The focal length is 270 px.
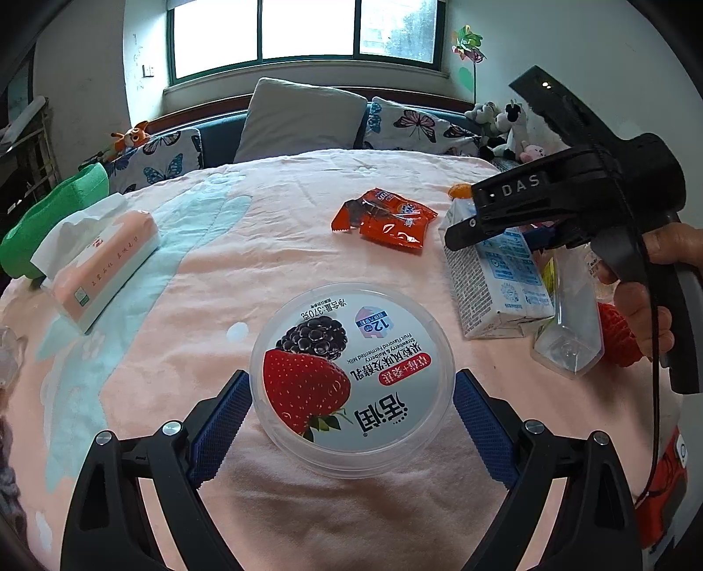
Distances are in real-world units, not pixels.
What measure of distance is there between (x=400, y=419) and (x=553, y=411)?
0.140 metres

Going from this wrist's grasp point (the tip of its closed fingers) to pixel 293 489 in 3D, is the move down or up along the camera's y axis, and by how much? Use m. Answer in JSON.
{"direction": "down", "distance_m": 0.067}

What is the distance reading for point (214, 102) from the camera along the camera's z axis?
107.1 cm

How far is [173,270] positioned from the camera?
9.54 inches

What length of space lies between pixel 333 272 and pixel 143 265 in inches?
9.07

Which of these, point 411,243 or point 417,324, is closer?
point 417,324

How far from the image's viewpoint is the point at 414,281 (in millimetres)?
231

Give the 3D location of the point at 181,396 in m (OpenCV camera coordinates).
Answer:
(-0.115, 0.066, 0.149)

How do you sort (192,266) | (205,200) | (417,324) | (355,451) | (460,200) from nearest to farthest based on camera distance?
(355,451), (417,324), (460,200), (192,266), (205,200)

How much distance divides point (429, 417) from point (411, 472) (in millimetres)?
54

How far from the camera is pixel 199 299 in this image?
21.5cm

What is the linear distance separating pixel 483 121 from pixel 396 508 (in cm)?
162.1

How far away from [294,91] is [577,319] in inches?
48.03

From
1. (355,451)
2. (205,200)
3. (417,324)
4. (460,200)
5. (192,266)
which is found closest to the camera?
(355,451)

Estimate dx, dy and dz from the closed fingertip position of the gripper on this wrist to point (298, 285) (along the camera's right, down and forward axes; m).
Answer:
(-0.044, -0.046, 0.096)

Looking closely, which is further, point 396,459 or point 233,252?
point 233,252

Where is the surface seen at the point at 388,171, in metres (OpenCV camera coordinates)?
(0.064, -0.218, 0.425)

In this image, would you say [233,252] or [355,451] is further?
[233,252]

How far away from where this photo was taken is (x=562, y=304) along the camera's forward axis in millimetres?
159

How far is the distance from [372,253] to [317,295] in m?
0.139

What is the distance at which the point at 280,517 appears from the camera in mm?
104

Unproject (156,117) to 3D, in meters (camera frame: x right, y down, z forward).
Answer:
(-1.246, -1.164, 1.093)

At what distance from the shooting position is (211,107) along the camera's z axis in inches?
42.46

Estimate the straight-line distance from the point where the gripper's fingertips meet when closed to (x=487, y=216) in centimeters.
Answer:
11.3

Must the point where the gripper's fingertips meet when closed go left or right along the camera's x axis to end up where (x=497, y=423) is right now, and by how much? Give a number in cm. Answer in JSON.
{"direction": "right", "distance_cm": 4.9}

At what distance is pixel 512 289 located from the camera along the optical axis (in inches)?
6.43

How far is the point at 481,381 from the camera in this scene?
0.164 meters
